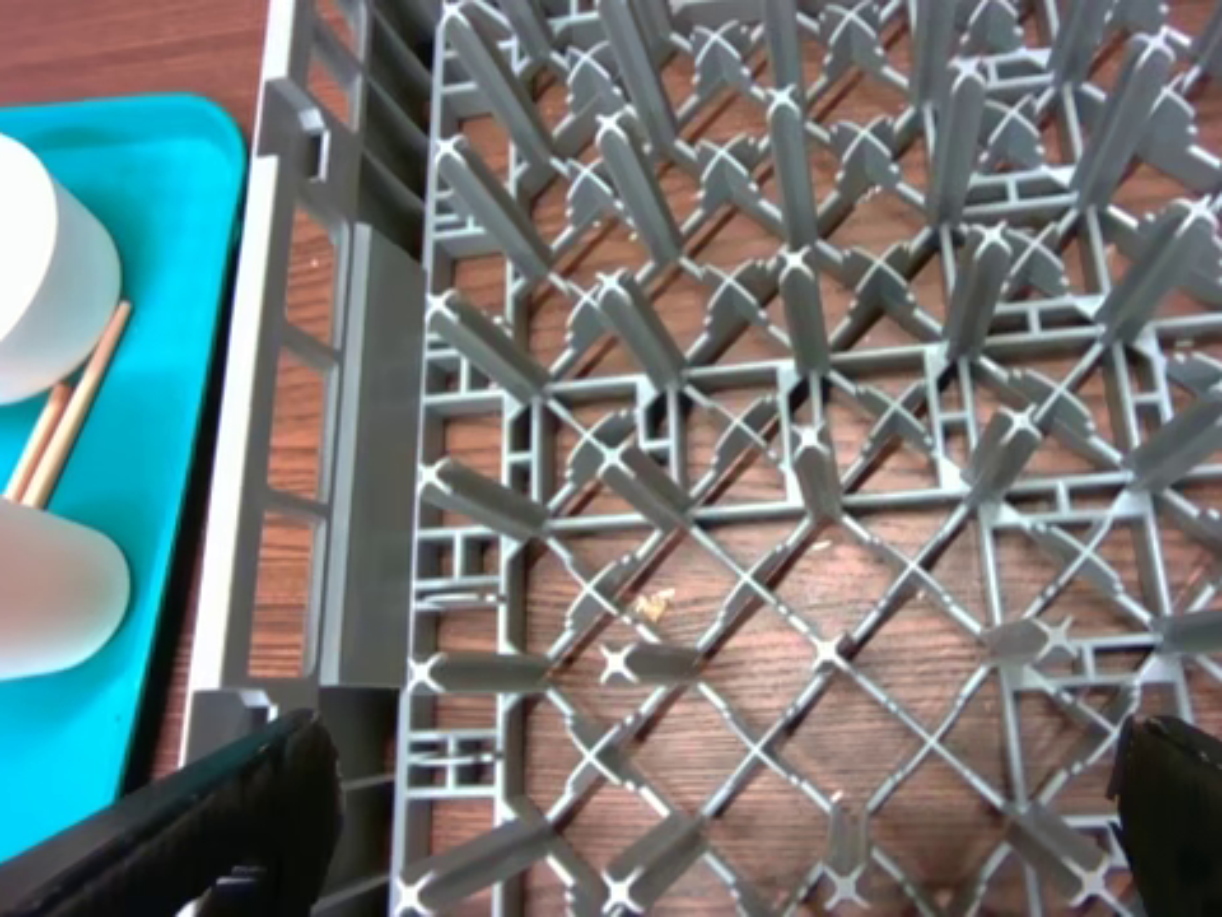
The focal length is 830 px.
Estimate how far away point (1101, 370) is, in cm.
29.1
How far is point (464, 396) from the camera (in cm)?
31.3
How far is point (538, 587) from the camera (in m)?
0.302
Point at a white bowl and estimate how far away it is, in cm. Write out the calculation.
Pixel: (19, 258)
Endpoints: (20, 143), (20, 398)
Size in the image = 398 − 143 = 255 px
Real size ≈ 10.6 cm
Distance = focal length × real size ÷ size in the image = 830 × 10.6 ÷ 255 = 34.5 cm
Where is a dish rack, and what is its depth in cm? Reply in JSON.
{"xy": [1118, 365], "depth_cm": 28.2}
